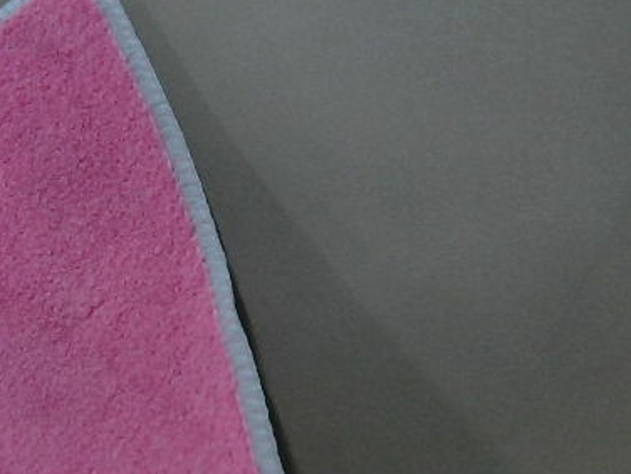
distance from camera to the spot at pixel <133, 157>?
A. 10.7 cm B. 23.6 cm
B.
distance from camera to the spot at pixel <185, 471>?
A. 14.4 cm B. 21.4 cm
B.
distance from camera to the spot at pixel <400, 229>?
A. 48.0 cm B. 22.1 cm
B.
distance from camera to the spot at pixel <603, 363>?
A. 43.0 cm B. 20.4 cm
B.
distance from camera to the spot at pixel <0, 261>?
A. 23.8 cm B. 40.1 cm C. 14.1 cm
A.
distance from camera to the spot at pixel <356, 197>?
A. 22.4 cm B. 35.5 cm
A.
